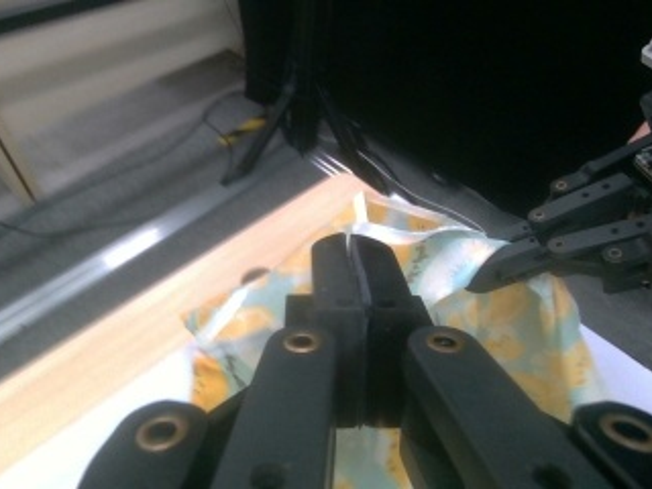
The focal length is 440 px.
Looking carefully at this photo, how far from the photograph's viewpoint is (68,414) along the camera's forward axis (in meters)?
0.432

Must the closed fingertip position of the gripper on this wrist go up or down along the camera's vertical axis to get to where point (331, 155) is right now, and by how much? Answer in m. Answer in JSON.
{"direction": "up", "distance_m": 0.326}

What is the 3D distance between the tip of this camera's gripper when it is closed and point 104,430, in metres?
0.415

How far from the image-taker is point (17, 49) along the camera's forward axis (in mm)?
1132

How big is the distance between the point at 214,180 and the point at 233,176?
69 millimetres

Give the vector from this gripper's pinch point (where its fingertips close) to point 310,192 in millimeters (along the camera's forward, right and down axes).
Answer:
(573, -30, -87)

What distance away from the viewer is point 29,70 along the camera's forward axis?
3.880ft

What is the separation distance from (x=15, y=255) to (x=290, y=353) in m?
1.482

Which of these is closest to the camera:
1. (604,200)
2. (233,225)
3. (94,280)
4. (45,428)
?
(604,200)

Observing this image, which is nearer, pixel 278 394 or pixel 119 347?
pixel 278 394

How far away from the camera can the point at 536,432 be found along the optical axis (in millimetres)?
55

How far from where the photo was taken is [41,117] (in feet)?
4.222

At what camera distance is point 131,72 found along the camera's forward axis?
1.420m

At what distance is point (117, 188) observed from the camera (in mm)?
1448

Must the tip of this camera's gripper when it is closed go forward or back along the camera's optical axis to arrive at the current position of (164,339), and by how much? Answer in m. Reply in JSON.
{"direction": "forward", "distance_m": 0.388}

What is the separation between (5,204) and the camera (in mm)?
1344

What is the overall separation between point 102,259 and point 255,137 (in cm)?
64.7

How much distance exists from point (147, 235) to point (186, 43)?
0.702 metres

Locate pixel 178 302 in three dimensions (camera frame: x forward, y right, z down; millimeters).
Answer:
(537, -183, 72)

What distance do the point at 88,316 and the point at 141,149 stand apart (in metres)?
0.685

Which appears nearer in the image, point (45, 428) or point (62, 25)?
point (45, 428)

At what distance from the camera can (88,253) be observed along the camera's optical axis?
1279 millimetres

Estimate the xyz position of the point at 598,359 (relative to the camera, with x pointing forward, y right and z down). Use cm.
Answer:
(52.4, 31.4, 13.4)

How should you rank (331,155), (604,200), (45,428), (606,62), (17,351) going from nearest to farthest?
(604,200), (45,428), (606,62), (17,351), (331,155)

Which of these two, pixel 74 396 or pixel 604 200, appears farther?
pixel 74 396

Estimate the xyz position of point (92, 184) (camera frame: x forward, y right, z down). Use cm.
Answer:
(144.7, -79.0, -20.3)

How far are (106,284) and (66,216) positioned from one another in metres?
0.307
